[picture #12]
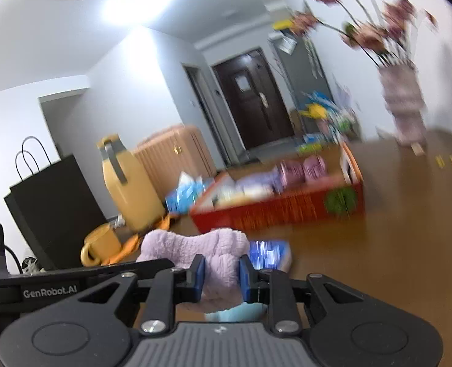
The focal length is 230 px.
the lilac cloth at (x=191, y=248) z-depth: 14.7 cm.
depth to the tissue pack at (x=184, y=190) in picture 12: 65.8 cm.
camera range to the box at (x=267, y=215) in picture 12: 39.3 cm.
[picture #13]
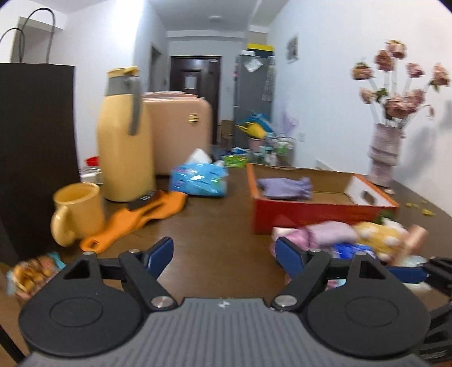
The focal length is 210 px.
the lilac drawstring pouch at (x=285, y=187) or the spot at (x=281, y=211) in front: The spot at (x=281, y=211).
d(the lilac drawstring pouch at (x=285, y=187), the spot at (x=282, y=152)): 173.8 cm.
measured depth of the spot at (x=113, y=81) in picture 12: 297.0 cm.
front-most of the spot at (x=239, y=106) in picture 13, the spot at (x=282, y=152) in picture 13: The spot at (x=282, y=152) in picture 13.
